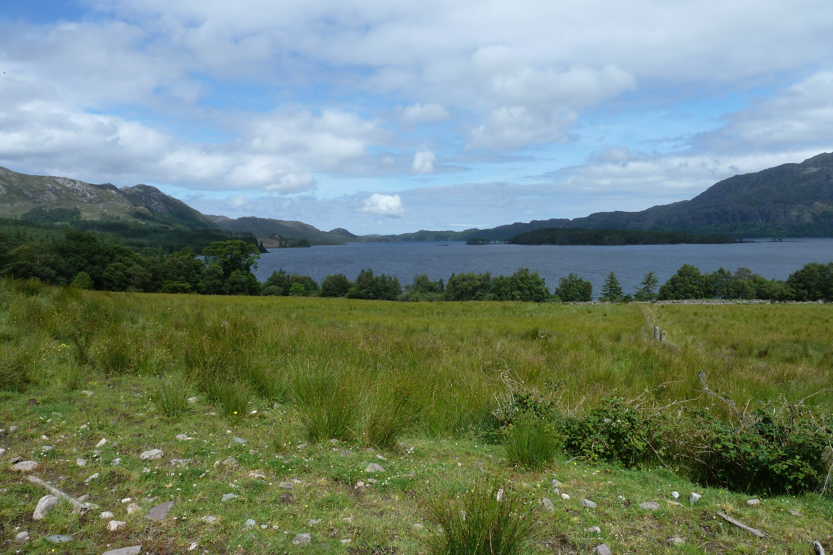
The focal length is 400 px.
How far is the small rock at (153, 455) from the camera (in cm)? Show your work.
Edge pixels: (139, 456), (163, 452)
Actual size ≈ 21.5 cm
Size in pixels = sqrt((163 - 139)^2 + (456 - 452)^2) = 24 px
Distance from the camera = focal length * actual size / size in pixels = 400 * 21.5 / 24 = 358.3 cm
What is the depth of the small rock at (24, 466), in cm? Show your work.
Edge pixels: (12, 468), (38, 464)
Actual size ≈ 21.1 cm
Size in pixels = sqrt((38 - 12)^2 + (468 - 464)^2) = 26 px
Distance from the camera = focal length * actual size / size in pixels = 400 * 21.1 / 26 = 324.6 cm
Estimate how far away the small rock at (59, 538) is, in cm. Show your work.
Edge pixels: (46, 539), (73, 537)
Actual size ≈ 16.6 cm
Size in pixels = sqrt((73 - 46)^2 + (539 - 537)^2) = 27 px
Distance from the camera = focal length * actual size / size in pixels = 400 * 16.6 / 27 = 245.9 cm
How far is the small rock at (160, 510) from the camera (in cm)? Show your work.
Edge pixels: (147, 516), (174, 506)
Actual size ≈ 20.4 cm
Size in pixels = sqrt((174 - 147)^2 + (516 - 506)^2) = 29 px
Distance from the camera = focal length * actual size / size in pixels = 400 * 20.4 / 29 = 281.4 cm
